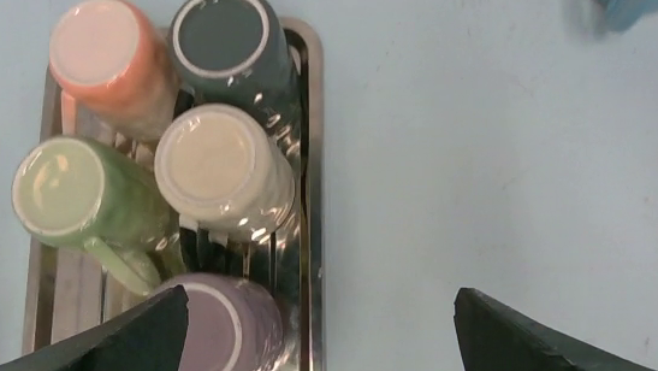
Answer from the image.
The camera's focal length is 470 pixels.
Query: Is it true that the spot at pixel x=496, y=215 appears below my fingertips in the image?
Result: No.
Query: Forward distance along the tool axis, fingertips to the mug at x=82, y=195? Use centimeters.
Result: 14.9 cm in the pointing direction.
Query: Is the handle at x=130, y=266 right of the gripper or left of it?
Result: I'm going with left.
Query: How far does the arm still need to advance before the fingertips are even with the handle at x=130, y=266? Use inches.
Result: 5.1 in.
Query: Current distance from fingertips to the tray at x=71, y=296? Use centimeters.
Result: Approximately 33.7 cm.
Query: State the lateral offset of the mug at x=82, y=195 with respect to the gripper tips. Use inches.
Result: 6.5 in to the left, roughly.
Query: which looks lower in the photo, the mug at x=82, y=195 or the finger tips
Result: The finger tips are lower in the photo.
